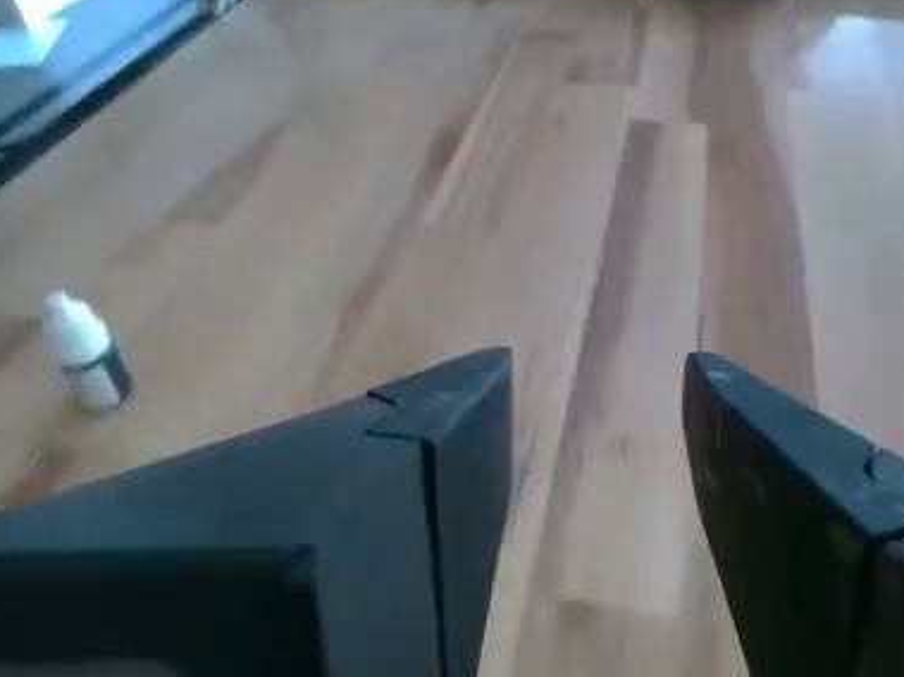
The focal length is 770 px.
Q1. Please say distance from gripper finger tip until the white-capped bottle located at (77, 334).
A1. 230 mm

